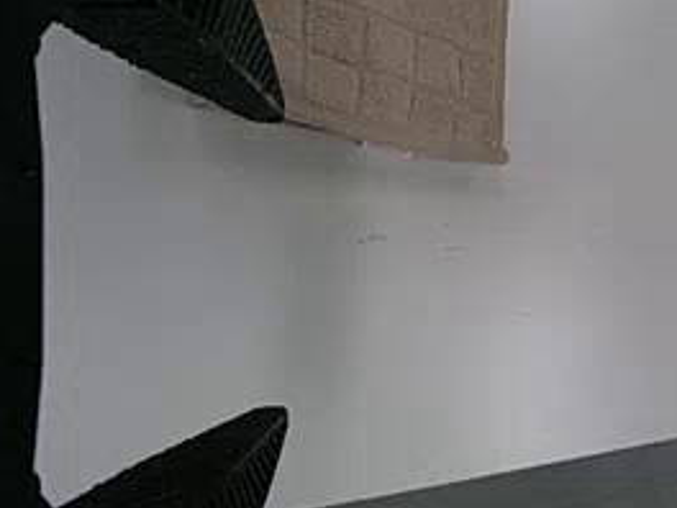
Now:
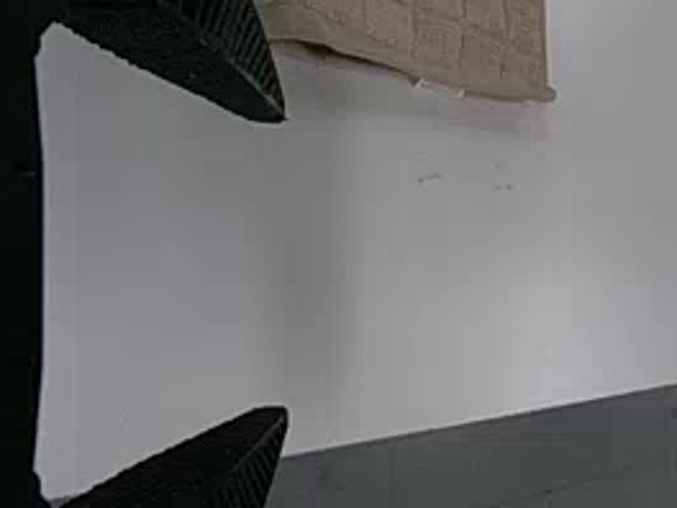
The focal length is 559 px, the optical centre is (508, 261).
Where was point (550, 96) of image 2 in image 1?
[503, 159]
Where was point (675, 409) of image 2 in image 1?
hidden
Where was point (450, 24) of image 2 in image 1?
[399, 84]
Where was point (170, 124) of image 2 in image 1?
[90, 188]
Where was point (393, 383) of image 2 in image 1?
[322, 453]
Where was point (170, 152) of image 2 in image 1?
[88, 217]
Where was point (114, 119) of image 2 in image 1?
hidden
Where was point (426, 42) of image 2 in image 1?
[373, 103]
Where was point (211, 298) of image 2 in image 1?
[126, 368]
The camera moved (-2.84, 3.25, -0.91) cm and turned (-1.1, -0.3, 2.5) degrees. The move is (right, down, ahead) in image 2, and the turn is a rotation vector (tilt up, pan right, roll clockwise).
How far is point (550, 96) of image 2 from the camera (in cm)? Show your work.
In image 1: (503, 159)
Lens distortion: small
With the camera's turn undone = (503, 159) rotated by (1.1, 0.3, -2.5) degrees = (501, 148)
Disparity in y = 148 - 96 = 52 px
Pixels from centre = 148 - 261 = -113 px
Depth = (focal length * move down - pixels from centre * move ahead) / disparity = (559 * 3.25 - (-113) * (-0.91)) / 52 = (1816.75 - 102.83) / 52 = 1713.92 / 52 = 33.0 cm
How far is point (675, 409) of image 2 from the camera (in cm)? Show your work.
In image 1: hidden, so can't triangulate
Depth ~ 162.4 cm
